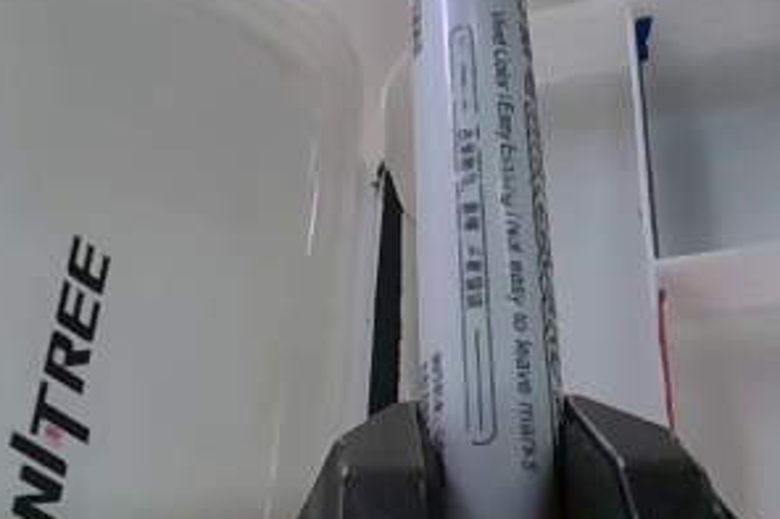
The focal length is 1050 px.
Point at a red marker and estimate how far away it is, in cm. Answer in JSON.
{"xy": [486, 251], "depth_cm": 9.6}
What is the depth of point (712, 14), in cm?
20.2
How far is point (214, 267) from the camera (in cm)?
17.0
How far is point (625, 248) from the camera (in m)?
0.182
